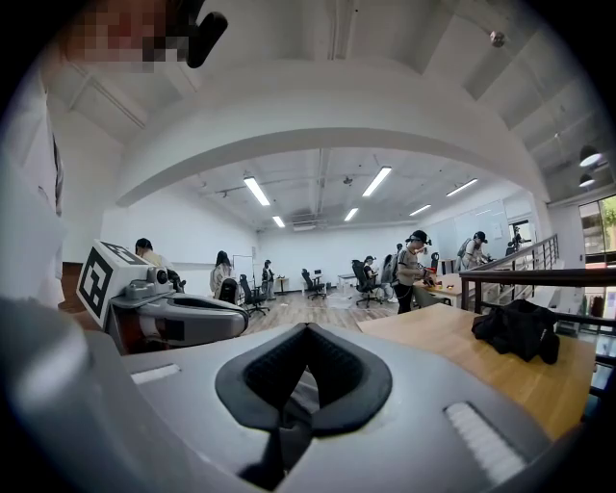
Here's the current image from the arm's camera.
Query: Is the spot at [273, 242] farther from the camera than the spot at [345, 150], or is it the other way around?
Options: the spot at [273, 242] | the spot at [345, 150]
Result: the spot at [273, 242]
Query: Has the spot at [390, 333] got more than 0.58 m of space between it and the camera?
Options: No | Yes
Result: Yes
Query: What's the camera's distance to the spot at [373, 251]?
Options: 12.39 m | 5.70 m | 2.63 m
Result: 5.70 m
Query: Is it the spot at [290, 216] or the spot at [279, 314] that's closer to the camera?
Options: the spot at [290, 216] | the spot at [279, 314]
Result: the spot at [279, 314]
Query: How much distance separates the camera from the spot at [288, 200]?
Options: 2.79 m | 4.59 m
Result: 4.59 m
